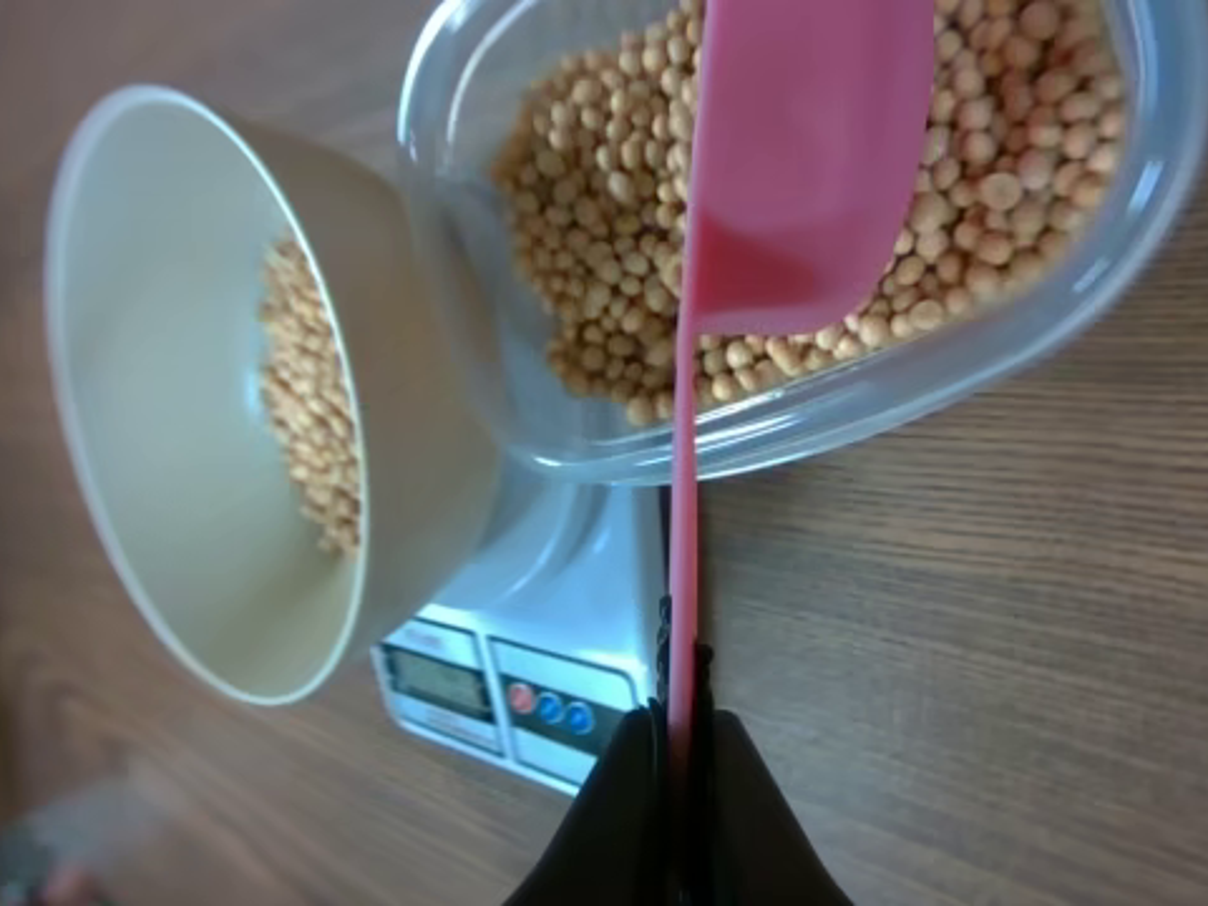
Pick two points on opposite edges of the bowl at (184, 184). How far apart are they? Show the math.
Real span ~ 15.5 cm
Edges: (138, 86), (361, 652)
Span in the image = sqrt((361 - 138)**2 + (652 - 86)**2) = 608 px
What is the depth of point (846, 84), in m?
0.12
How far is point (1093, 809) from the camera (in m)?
0.20
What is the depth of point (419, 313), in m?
0.19
